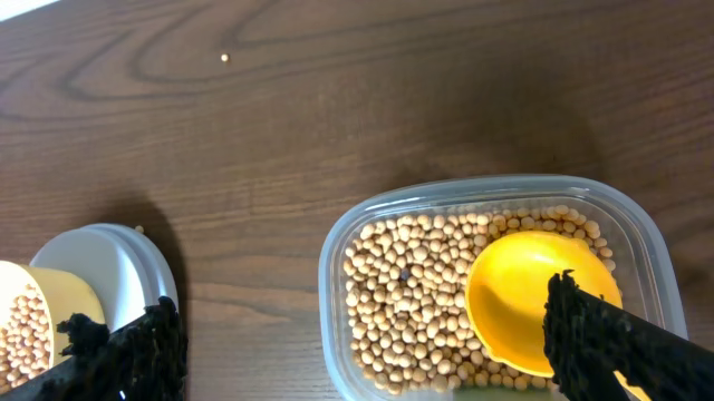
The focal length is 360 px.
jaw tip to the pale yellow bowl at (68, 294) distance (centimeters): 24.8
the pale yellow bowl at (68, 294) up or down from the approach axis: down
